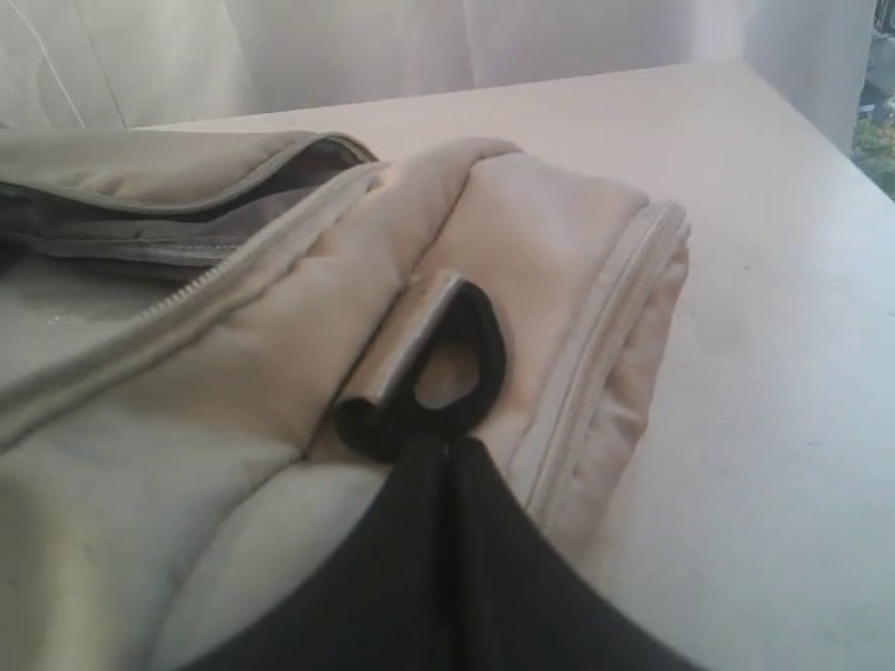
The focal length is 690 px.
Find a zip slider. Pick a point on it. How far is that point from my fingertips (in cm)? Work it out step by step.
Where the fingertips would meet: pixel (442, 490), depth ~ 12.0 cm
Zip slider: pixel (442, 318), depth ~ 15.2 cm
Ahead = object depth - fingertip depth = 15.2 - 12.0 = 3.2 cm
Right of the fingertips ~ 0.0 cm
Down from the fingertips ~ -2.9 cm
Distance = sqrt(ahead**2 + right**2 + down**2) = sqrt(3.2**2 + 0.0**2 + (-2.9)**2) = 4.3 cm
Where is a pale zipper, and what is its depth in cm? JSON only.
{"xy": [620, 313], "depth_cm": 16.7}
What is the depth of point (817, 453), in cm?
28.9
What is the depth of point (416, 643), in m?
0.062
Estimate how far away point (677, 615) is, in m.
0.243
